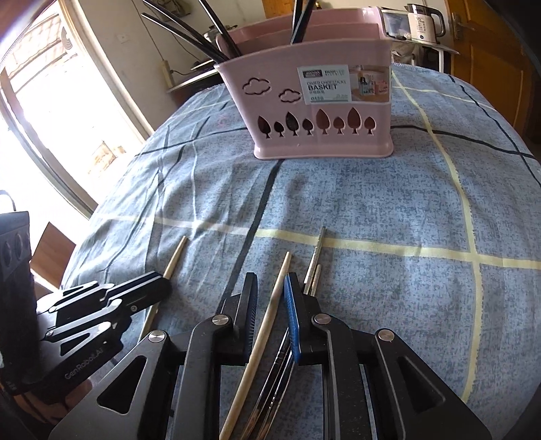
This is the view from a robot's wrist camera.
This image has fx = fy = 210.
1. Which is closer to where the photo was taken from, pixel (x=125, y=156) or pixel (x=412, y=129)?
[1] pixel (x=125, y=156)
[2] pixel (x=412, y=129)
[2] pixel (x=412, y=129)
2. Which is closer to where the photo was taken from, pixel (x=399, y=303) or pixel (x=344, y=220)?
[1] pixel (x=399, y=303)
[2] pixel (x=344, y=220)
[1] pixel (x=399, y=303)
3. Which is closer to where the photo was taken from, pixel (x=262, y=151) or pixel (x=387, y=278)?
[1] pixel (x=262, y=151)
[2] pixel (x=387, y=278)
[2] pixel (x=387, y=278)
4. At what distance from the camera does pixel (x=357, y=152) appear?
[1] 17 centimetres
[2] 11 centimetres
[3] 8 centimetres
[1] 17 centimetres
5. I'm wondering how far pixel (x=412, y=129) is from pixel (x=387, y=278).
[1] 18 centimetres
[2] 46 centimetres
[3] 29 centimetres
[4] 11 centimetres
[1] 18 centimetres
